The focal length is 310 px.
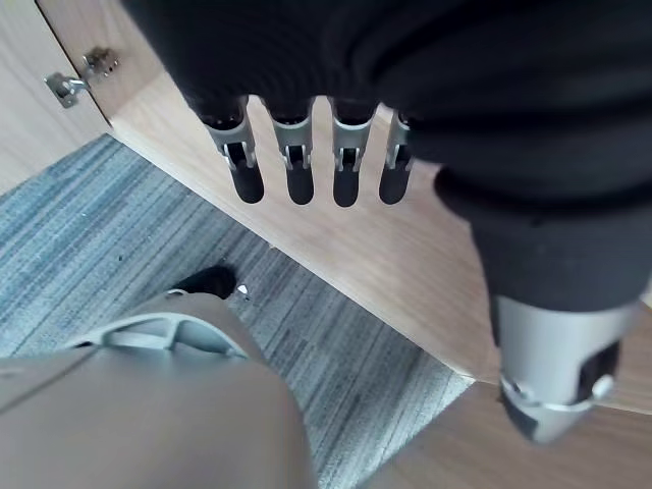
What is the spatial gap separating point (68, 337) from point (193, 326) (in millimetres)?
486

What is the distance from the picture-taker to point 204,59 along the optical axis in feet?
0.219

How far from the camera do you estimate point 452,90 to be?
0.047 metres

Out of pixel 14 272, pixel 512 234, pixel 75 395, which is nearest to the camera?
pixel 512 234

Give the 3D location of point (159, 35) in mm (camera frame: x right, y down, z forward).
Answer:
(-34, -43, 60)

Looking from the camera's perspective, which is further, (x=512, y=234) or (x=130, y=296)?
(x=130, y=296)

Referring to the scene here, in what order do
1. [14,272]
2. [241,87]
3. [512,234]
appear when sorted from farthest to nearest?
[14,272], [241,87], [512,234]

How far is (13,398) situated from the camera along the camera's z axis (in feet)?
0.327

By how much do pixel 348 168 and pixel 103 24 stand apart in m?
0.470

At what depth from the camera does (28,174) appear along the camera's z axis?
0.478 m

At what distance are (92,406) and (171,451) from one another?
1.31 inches

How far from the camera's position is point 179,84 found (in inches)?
3.06

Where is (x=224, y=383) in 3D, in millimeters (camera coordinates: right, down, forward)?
(-49, 58, 137)

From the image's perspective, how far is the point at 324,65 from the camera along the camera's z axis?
0.063 m

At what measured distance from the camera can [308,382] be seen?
0.578 metres

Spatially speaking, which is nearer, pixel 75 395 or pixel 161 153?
pixel 75 395

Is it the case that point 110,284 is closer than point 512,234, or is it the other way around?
point 512,234

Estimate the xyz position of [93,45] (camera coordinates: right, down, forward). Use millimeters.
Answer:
(-325, -279, 413)

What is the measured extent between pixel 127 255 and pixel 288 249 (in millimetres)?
280

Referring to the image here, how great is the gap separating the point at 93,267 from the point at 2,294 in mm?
131

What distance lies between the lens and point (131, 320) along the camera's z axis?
159 millimetres

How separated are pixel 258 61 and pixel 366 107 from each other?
61mm

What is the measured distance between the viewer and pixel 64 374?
0.116 metres
